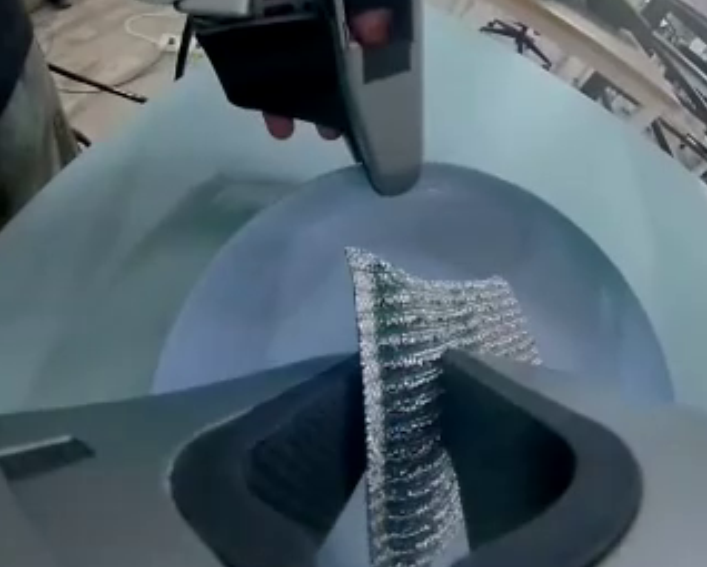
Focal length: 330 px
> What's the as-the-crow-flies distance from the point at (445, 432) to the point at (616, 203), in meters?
roughly 0.309 meters
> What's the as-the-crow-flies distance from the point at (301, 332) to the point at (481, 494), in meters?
roughly 0.101 meters
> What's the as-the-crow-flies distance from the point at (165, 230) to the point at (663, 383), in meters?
roughly 0.285 meters
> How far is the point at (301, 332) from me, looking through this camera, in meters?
Approximately 0.161 meters.
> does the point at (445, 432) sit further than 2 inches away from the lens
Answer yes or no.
yes
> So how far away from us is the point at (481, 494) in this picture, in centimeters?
The point at (481, 494) sits about 8.5 centimeters away.
